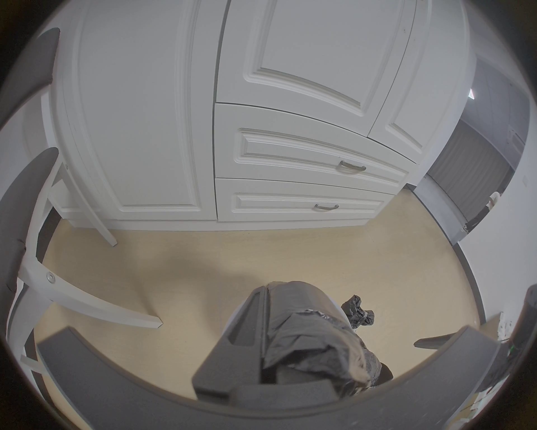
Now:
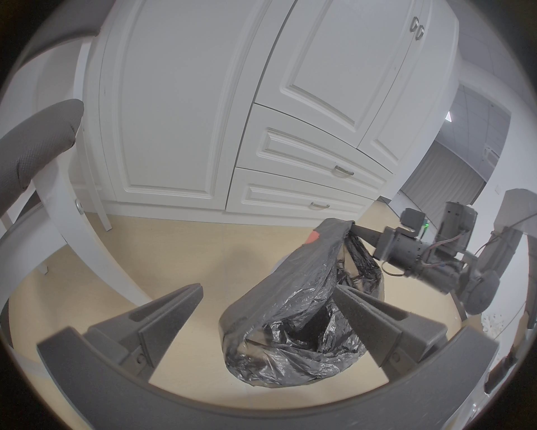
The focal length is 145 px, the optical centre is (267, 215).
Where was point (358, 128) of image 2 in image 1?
[367, 110]
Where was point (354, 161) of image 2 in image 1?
[365, 154]
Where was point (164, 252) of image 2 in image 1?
[162, 265]
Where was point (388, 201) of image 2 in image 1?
[414, 188]
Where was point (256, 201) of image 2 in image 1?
[249, 209]
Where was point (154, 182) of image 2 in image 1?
[143, 201]
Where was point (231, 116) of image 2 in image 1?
[194, 125]
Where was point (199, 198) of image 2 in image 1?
[188, 211]
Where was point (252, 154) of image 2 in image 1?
[230, 162]
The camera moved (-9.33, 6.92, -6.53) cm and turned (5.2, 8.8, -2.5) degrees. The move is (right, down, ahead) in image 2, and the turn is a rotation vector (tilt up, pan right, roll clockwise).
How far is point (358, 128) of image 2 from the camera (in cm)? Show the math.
Same point in image 1: (367, 110)
Lens distortion: too large to triangulate
Depth ≈ 39.5 cm
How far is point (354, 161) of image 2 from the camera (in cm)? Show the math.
Same point in image 1: (365, 154)
Lens distortion: too large to triangulate
Depth ≈ 49.5 cm
